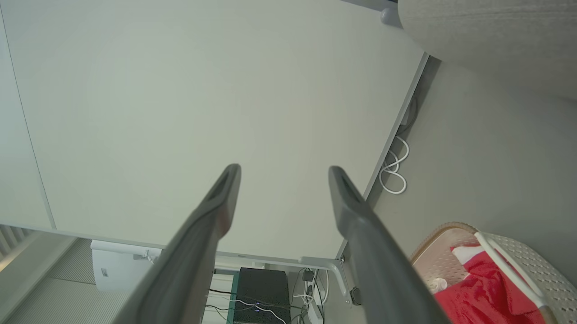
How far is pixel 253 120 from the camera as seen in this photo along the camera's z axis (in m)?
0.69

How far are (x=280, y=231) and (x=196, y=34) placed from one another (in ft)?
2.44

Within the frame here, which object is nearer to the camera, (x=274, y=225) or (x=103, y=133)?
(x=103, y=133)

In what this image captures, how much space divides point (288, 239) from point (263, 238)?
105mm

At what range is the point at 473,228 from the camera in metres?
0.34

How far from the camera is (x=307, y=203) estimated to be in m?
0.86

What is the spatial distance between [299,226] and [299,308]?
3.446 ft

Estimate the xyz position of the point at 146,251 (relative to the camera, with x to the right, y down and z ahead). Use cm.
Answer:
(-62.6, 41.0, 96.3)

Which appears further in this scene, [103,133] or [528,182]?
[103,133]

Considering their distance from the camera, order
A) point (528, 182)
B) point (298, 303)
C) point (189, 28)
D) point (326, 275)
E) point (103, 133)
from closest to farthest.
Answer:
point (528, 182), point (189, 28), point (103, 133), point (326, 275), point (298, 303)

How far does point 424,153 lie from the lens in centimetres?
68.4

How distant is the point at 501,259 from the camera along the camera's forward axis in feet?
0.95

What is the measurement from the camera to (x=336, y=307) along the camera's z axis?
110.0 cm

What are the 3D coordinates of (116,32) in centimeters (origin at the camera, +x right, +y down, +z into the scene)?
(-44.7, -33.4, 55.6)

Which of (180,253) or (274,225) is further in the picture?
(274,225)

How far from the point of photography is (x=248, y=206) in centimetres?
84.3

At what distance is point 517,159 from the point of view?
426 millimetres

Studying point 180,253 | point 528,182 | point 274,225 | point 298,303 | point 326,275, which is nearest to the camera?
point 180,253

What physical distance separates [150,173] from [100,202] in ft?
0.82

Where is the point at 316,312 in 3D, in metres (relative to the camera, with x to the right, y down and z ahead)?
(0.170, 0.901, 1.272)

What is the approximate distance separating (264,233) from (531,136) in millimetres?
844

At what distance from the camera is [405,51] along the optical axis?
2.081 ft

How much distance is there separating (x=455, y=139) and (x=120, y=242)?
1.25m
